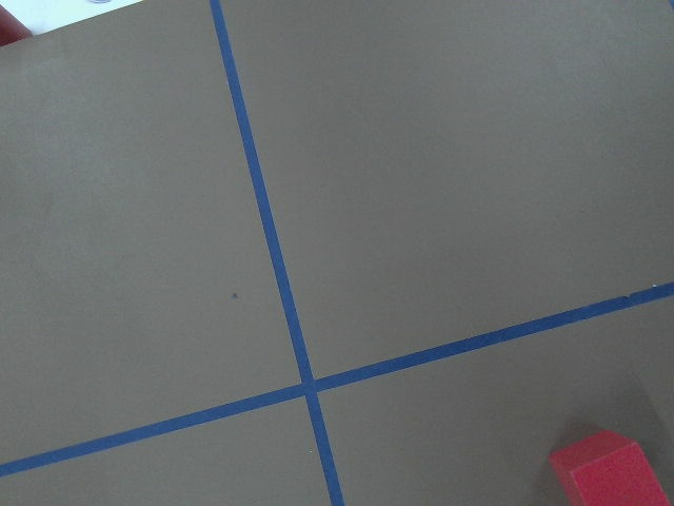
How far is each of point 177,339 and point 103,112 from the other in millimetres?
232

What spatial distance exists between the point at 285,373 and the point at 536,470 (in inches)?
8.35

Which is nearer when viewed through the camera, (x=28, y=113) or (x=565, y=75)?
(x=565, y=75)

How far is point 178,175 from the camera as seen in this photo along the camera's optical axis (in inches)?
17.73

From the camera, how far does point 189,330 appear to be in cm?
42.5

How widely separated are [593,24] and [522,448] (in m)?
0.37

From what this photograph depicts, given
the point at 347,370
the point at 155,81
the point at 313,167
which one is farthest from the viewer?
the point at 155,81

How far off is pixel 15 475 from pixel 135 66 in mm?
386

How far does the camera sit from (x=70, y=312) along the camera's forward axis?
1.437 feet

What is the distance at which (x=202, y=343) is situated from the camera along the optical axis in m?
0.42

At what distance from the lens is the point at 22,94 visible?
0.48 m

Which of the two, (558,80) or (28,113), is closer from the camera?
(558,80)

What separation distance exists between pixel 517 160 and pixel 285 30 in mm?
248

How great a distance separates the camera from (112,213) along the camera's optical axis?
1.478 ft

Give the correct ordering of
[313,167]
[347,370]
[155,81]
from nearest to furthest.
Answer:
[347,370]
[313,167]
[155,81]

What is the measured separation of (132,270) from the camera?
0.44 meters

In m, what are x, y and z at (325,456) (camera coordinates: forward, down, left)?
(0.397, 0.164, 0.009)

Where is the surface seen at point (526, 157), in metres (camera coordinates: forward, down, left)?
(0.423, -0.084, -0.163)

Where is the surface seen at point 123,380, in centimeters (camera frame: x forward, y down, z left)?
(42.3, 10.8, 18.5)

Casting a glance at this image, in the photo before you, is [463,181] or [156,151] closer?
[463,181]

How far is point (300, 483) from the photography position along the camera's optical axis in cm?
39.5

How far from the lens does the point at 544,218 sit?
0.41m

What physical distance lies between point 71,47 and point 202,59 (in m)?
0.14
